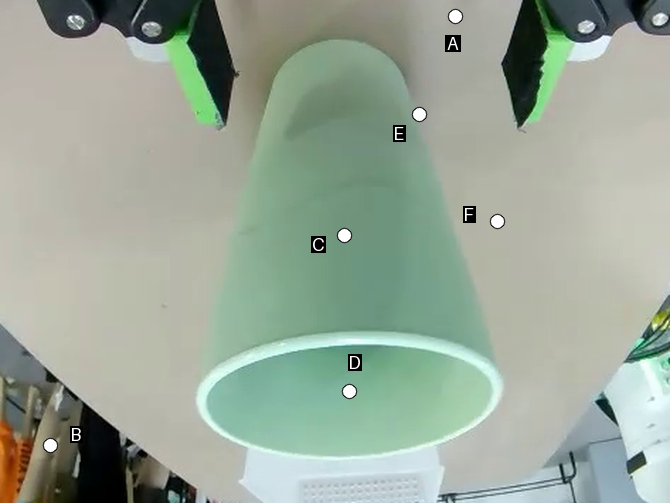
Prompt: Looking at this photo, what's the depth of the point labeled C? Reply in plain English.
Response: In camera coordinates, the point labeled C has a depth of 0.130 meters.

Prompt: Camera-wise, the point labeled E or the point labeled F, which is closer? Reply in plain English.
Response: Depth-wise, of the point labeled E and the point labeled F, the nearer is the point labeled E.

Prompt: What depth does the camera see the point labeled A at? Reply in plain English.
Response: The distance from the camera to the point labeled A comes out to 0.212 meters.

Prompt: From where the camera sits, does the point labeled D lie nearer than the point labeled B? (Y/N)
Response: Y

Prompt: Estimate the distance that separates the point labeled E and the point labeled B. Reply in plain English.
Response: The distance of the point labeled E from the point labeled B is about 2.263 meters.

